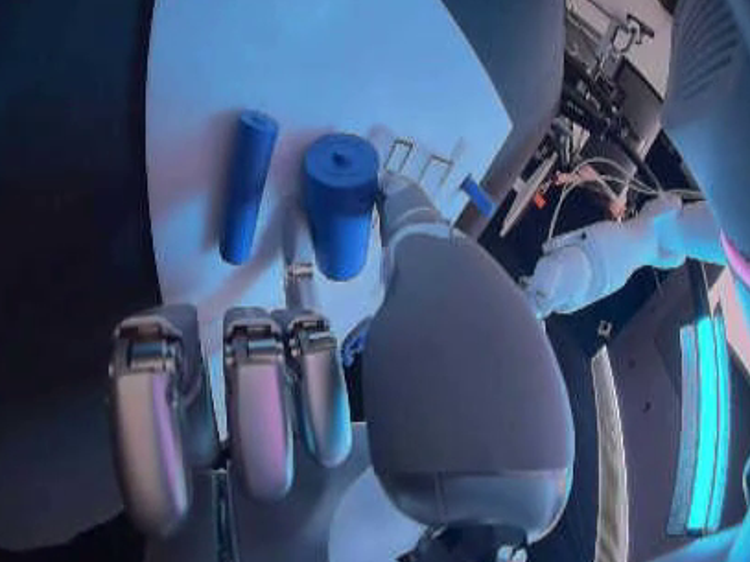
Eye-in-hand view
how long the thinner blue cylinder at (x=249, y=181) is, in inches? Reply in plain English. Measured end to end, the thinner blue cylinder at (x=249, y=181) is approximately 2.0 inches.
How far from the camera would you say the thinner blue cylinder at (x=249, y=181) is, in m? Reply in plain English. The thinner blue cylinder at (x=249, y=181) sits 0.080 metres from the camera.
